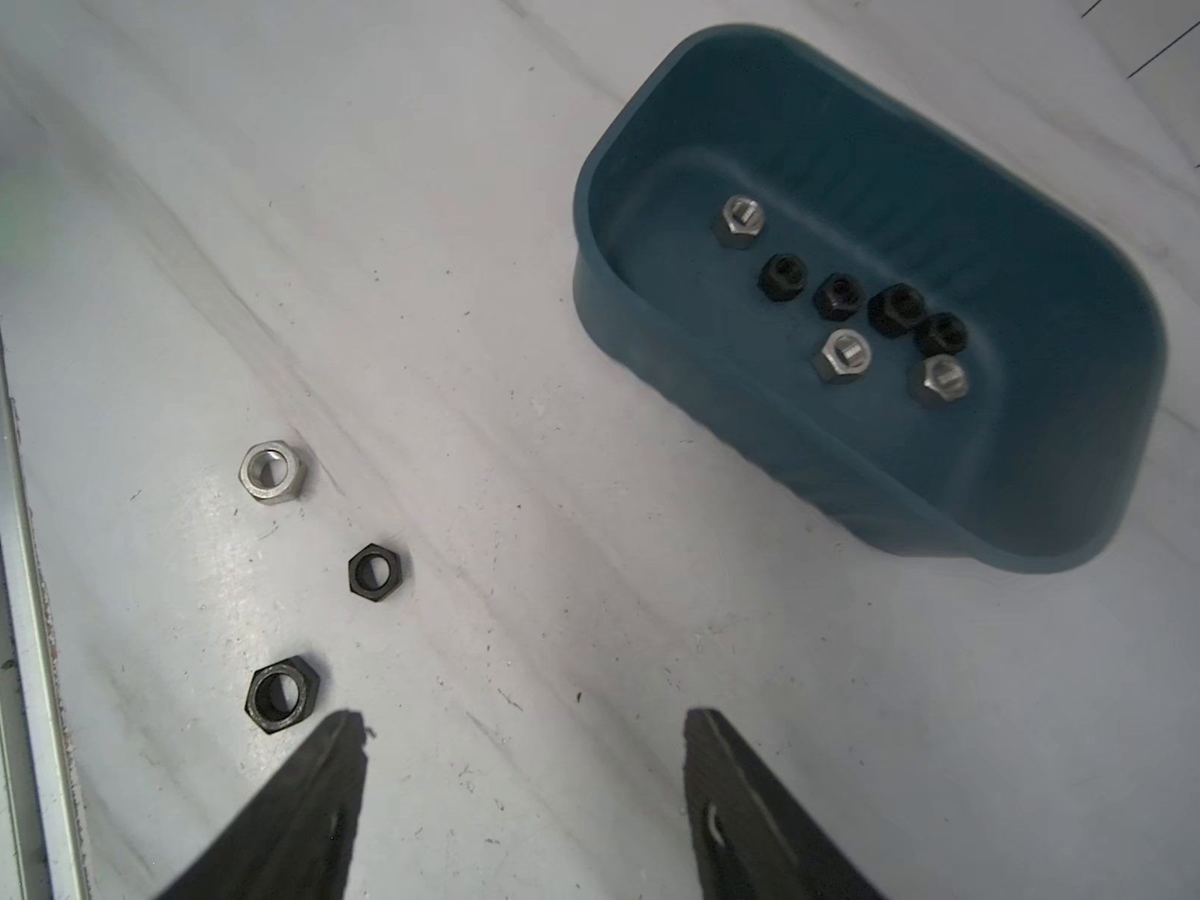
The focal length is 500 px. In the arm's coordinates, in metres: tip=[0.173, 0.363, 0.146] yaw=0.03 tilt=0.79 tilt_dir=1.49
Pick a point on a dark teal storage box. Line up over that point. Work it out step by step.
Dark teal storage box: pixel (997, 479)
Going straight down, the gripper lands at: (495, 677)
Gap right in the image ≈ 0.250 m
Gap up in the image ≈ 0.087 m
Image right, in the arm's axes = (cos(yaw), sin(yaw)) = (cos(0.03), sin(0.03)) = (1.000, 0.030)
Image up, in the arm's axes = (-sin(yaw), cos(yaw)) = (-0.030, 1.000)
Move = gap right × image right + gap up × image up = 0.250 × (1.000, 0.030) + 0.087 × (-0.030, 1.000) = (0.247, 0.095) m
Target = tip + move = (0.173, 0.363) + (0.247, 0.095) = (0.420, 0.458) m
Length of the move = √(0.247² + 0.095²) = 0.265 m
Lined up before moving (within 0.02 m)? 0.265 ≥ 0.02, so no
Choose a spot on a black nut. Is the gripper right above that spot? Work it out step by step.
Black nut: pixel (271, 707)
Going straight down, the gripper lands at: (495, 677)
Gap right in the image ≈ -0.090 m
Gap up in the image ≈ -0.011 m
Image right, in the arm's axes = (cos(yaw), sin(yaw)) = (cos(0.03), sin(0.03)) = (1.000, 0.030)
Image up, in the arm's axes = (-sin(yaw), cos(yaw)) = (-0.030, 1.000)
Move = gap right × image right + gap up × image up = -0.090 × (1.000, 0.030) + (-0.011) × (-0.030, 1.000) = (-0.090, -0.014) m
Target = tip + move = (0.173, 0.363) + (-0.090, -0.014) = (0.083, 0.349) m
Length of the move = √((-0.090)² + (-0.014)²) = 0.091 m
Lined up (within 0.02 m)? 0.091 ≥ 0.02, so no
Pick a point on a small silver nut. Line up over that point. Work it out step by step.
Small silver nut: pixel (271, 470)
Going straight down, the gripper lands at: (495, 677)
Gap right in the image ≈ -0.105 m
Gap up in the image ≈ 0.081 m
Image right, in the arm's axes = (cos(yaw), sin(yaw)) = (cos(0.03), sin(0.03)) = (1.000, 0.030)
Image up, in the arm's axes = (-sin(yaw), cos(yaw)) = (-0.030, 1.000)
Move = gap right × image right + gap up × image up = -0.105 × (1.000, 0.030) + 0.081 × (-0.030, 1.000) = (-0.107, 0.078) m
Target = tip + move = (0.173, 0.363) + (-0.107, 0.078) = (0.066, 0.441) m
Length of the move = √((-0.107)² + 0.078²) = 0.132 m
Lined up before moving (within 0.02 m)? 0.132 ≥ 0.02, so no
